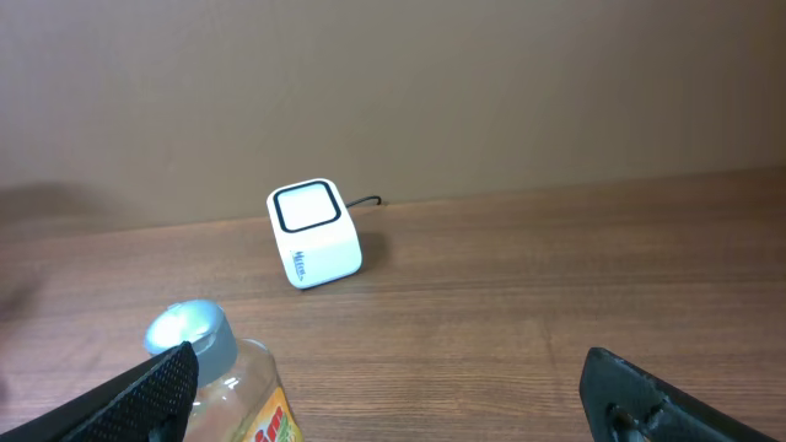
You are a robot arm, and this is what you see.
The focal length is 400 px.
- the bottle seen at column 241, row 411 depth estimate: 7 inches
- required jaw opening for the white scanner seen at column 315, row 232: 3 inches
